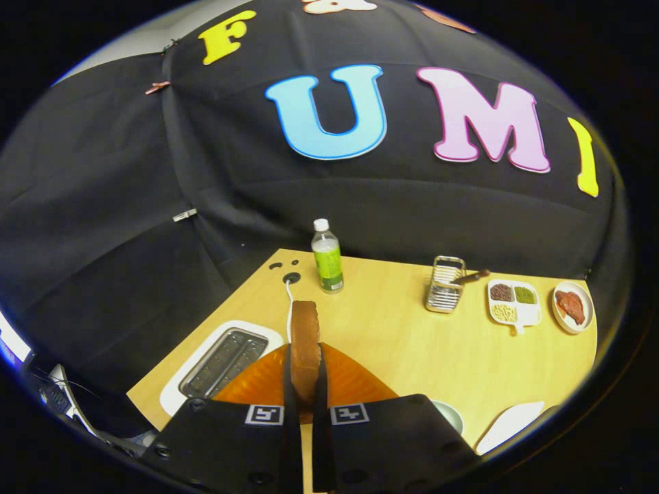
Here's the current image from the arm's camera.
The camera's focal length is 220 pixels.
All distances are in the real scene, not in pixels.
The distance separating the spot at pixel <373, 217> and the spot at pixel <206, 335> is roughly 60 cm.
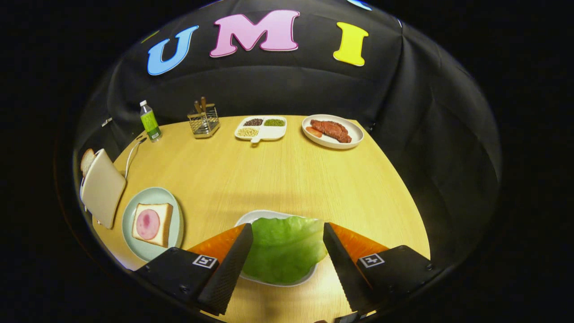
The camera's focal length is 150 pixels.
The distance separating the spot at pixel <307, 92> and the spot at pixel <380, 175> is roughly 50 cm.
